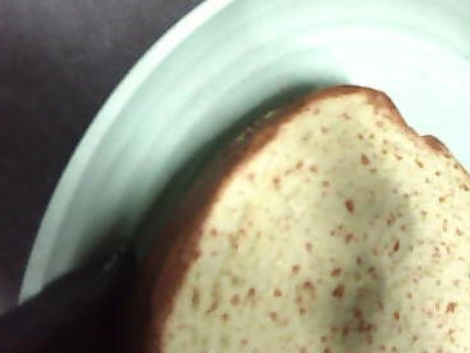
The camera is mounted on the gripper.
Question: Which image half, right or left, should the arm drop a lid in so it shares a side with the bread at 306,317?
Answer: right

Question: Would a gripper entering from the left border of the photo reach the bread at 306,317 sooner than one entering from the right border?
Answer: no

Question: Suppose someone pokes the plate at 392,16 so it slides left in the picture; does it go toward the centre or away from the centre of the frame?
Answer: toward the centre

